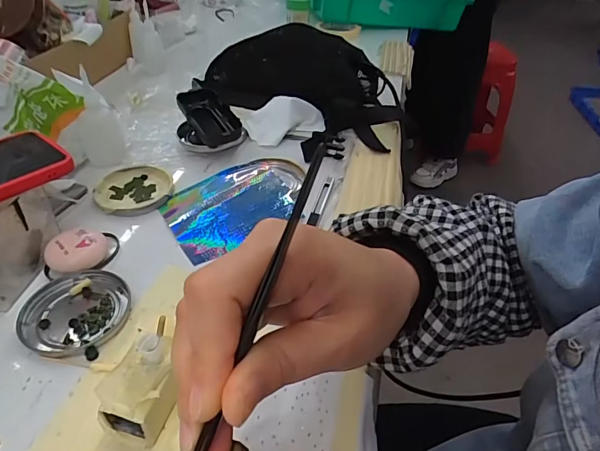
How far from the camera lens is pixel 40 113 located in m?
0.44

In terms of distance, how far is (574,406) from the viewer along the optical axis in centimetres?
22.8

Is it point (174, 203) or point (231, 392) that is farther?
point (174, 203)

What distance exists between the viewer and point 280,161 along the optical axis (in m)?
0.50

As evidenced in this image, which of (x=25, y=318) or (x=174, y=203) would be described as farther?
(x=174, y=203)

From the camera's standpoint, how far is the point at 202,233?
40.4 centimetres

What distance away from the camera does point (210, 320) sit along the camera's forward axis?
5.14 inches

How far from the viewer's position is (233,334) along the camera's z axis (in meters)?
0.13

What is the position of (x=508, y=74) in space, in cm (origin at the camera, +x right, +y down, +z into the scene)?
(89.4, -64.7, 177.9)

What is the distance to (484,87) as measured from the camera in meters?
1.84

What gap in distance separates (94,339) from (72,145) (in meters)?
0.27

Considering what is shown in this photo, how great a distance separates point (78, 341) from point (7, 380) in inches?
1.88

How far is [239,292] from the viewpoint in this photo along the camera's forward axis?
13.2 centimetres

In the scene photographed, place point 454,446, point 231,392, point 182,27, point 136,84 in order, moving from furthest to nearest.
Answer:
point 182,27 → point 136,84 → point 454,446 → point 231,392

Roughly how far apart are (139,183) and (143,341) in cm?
25.7

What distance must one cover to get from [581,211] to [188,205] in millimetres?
342

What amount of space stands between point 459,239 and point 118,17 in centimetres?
74.5

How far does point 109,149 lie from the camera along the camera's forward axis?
495mm

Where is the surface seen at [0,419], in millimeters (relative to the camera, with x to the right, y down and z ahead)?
(-192, 124, 266)

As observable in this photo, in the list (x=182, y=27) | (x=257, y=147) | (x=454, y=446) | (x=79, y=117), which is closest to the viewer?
(x=454, y=446)

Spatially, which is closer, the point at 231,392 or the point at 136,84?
the point at 231,392

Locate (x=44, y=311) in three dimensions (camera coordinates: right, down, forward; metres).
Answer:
(-0.204, 0.068, 0.331)

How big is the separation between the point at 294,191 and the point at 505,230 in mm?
219
